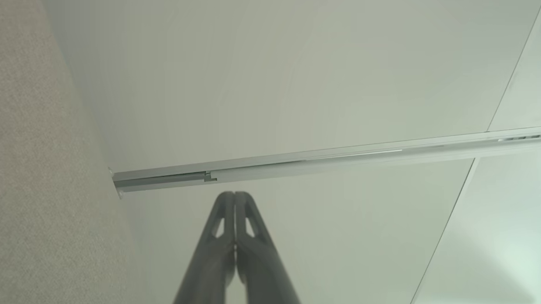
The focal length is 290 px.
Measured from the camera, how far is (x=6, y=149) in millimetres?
187

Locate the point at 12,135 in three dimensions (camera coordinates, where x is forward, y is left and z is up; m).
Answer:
(0.195, 0.196, 0.014)

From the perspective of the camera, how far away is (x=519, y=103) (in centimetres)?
82.7

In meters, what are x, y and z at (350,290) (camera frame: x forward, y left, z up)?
(1.103, -0.315, -0.544)

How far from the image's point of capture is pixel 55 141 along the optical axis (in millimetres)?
254

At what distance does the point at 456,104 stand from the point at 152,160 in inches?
31.01

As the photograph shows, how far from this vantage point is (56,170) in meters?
0.24

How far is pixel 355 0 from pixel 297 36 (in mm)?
130

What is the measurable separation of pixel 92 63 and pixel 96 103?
0.272 ft

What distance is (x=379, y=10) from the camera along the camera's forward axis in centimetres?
63.5

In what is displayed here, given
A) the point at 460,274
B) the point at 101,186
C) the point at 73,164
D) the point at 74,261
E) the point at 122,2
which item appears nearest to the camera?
the point at 74,261

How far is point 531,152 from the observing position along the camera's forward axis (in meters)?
0.91

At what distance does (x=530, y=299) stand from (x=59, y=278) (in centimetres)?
195.1

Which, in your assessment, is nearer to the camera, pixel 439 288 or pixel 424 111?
pixel 424 111

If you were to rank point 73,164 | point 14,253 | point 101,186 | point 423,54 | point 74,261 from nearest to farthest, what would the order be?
point 14,253, point 74,261, point 73,164, point 101,186, point 423,54

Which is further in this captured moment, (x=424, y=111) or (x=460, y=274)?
(x=460, y=274)

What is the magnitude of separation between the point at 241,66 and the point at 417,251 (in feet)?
3.03

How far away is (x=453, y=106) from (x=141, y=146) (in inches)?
31.33

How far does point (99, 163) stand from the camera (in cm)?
36.4

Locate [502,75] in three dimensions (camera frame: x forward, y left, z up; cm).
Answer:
(77.7, -57.6, 19.0)

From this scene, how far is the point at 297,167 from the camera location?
79.6 centimetres

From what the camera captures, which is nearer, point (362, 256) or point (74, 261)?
point (74, 261)

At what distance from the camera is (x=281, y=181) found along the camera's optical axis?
2.645ft
